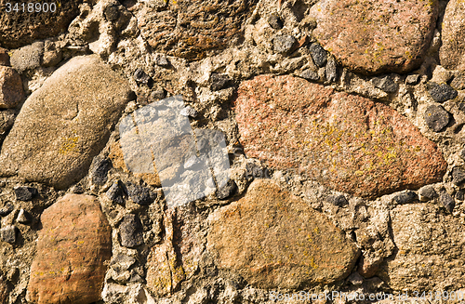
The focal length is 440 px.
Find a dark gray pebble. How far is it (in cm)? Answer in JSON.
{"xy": [131, 231], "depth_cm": 79.1}
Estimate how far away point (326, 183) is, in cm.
77.7
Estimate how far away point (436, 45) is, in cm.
76.0
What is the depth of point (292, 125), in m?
0.78
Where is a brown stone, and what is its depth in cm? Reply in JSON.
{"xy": [334, 137], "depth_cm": 77.0}
